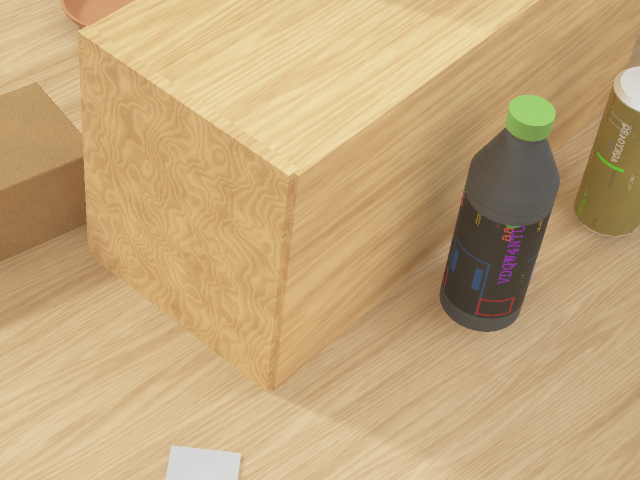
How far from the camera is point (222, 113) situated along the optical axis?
0.80 m

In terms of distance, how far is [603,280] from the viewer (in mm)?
1022

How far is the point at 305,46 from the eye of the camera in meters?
0.85

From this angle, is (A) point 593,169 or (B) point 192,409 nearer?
(B) point 192,409

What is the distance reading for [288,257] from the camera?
2.706 ft

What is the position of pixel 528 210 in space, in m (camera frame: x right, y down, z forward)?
(0.136, -0.019, 0.886)

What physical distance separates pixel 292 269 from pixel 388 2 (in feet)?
0.64

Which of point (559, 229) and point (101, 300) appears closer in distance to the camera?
point (101, 300)

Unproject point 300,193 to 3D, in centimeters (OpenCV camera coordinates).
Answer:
(-1.1, -2.7, 78.8)

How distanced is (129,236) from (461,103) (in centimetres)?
24.5

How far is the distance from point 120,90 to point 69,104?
0.27 m

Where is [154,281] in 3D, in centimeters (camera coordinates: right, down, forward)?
(-11.6, 2.9, 94.6)

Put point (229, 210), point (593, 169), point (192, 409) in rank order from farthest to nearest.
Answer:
1. point (593, 169)
2. point (192, 409)
3. point (229, 210)

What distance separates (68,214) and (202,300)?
5.61 inches

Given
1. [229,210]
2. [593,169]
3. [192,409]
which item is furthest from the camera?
[593,169]

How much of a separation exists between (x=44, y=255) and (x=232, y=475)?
233mm

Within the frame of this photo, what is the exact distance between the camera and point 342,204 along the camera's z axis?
0.84 metres

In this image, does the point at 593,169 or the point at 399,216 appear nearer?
the point at 399,216

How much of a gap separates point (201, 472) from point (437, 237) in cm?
26.2

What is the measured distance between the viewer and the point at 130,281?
97.1 centimetres

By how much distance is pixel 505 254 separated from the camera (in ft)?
3.00

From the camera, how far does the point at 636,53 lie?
3.988 ft

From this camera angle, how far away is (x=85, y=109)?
0.89m
